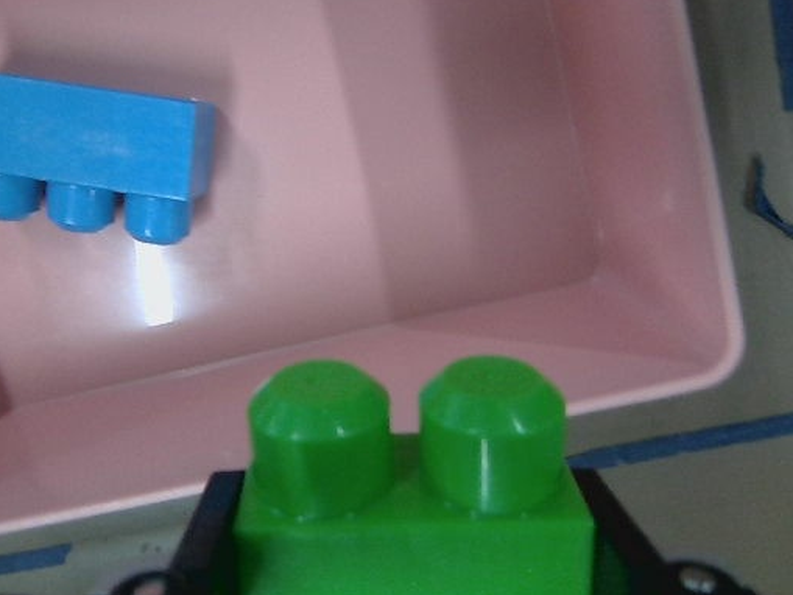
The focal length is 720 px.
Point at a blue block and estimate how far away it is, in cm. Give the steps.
Position in the image: (100, 144)
Edges: (68, 227), (87, 87)
Size in the image = √((87 − 68)² + (227 − 87)²) = 141 px
Physical size ≈ 5.4 cm
Depth = focal length × physical size ÷ size in the image = 720 × 5.4 ÷ 141 = 27.6 cm
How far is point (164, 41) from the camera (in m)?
0.296
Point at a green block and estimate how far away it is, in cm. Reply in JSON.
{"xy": [460, 517], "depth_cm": 12.1}
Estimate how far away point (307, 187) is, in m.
0.303
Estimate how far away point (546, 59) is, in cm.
29.0
